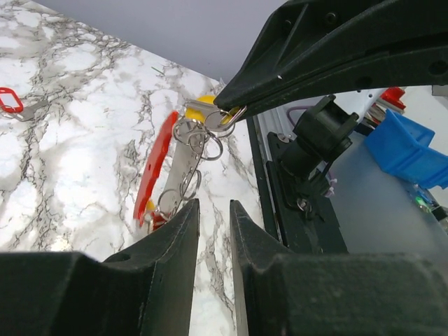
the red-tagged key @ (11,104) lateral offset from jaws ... Left 26 centimetres.
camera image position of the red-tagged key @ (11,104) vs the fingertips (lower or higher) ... Higher.
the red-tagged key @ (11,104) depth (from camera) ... 34 centimetres.
